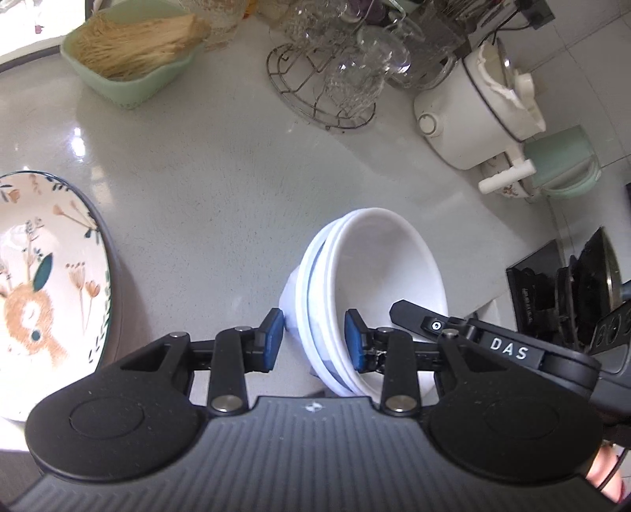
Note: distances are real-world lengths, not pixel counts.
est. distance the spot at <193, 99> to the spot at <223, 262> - 183 millimeters
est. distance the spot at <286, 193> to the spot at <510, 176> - 377 millimeters
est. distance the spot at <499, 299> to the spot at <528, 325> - 126 millimeters
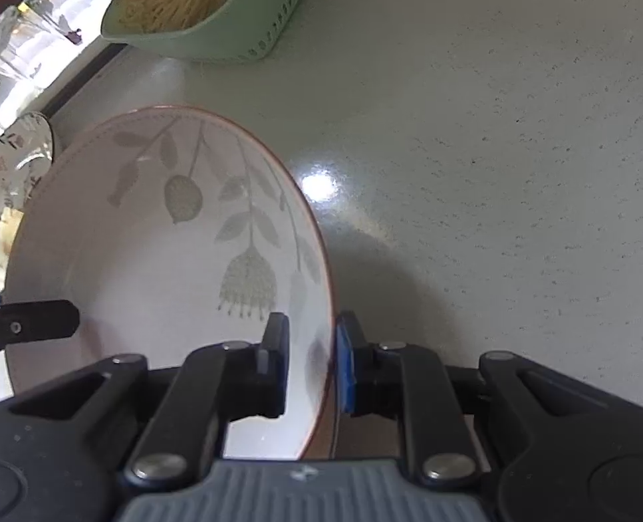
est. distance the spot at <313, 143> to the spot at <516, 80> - 107 millimeters
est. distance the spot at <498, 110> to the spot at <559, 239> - 67 millimeters
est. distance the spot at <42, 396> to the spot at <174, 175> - 140 millimeters
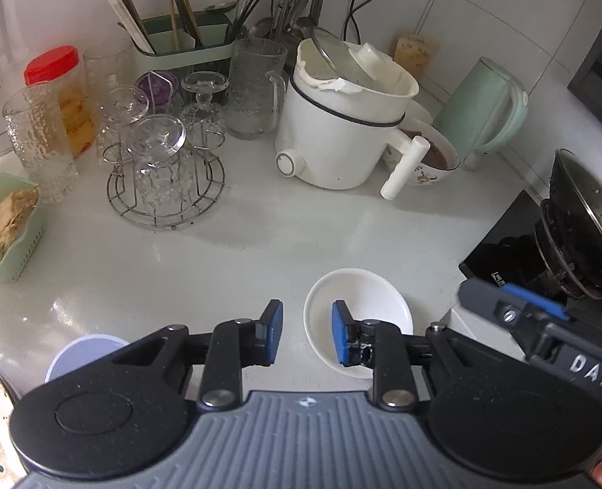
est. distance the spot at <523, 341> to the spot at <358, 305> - 240 millimeters
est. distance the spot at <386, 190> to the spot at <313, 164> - 117 millimeters
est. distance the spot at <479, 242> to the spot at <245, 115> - 457 millimeters
